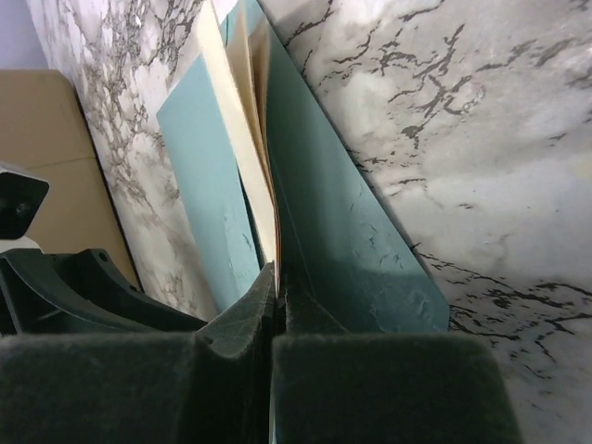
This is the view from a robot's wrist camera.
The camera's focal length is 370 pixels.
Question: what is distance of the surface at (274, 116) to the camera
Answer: 127 mm

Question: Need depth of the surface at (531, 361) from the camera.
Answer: 81 mm

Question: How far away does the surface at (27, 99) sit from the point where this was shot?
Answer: 396 mm

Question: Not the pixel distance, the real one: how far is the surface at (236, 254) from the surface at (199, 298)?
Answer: 104 mm

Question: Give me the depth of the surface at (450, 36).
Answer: 74 mm

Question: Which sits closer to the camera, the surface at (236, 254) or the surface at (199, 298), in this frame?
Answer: the surface at (236, 254)

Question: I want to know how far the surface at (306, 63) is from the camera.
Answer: 110 mm

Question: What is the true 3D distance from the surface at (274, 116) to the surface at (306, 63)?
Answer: 23 mm

